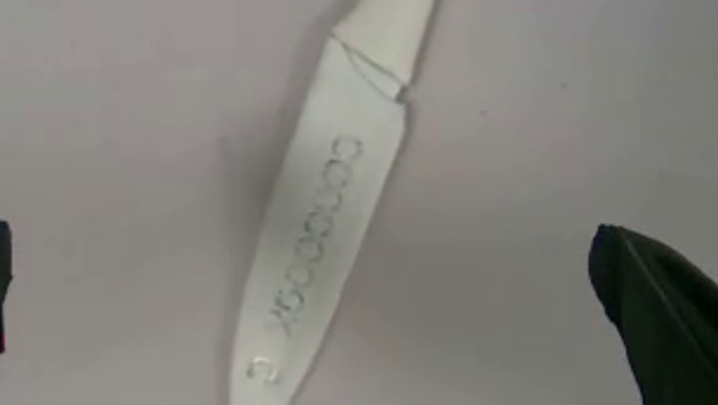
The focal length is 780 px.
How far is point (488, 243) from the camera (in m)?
0.21
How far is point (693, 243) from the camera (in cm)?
20.7
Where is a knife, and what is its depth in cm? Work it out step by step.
Pixel: (349, 135)
Edge pixels: (296, 124), (394, 159)
Apparent size = sqrt((394 - 296)^2 + (159 - 124)^2) = 104 px
Real size: about 2.9 cm
Depth = focal length * real size / apparent size = 780 * 2.9 / 104 = 21.8 cm
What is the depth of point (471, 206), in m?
0.21
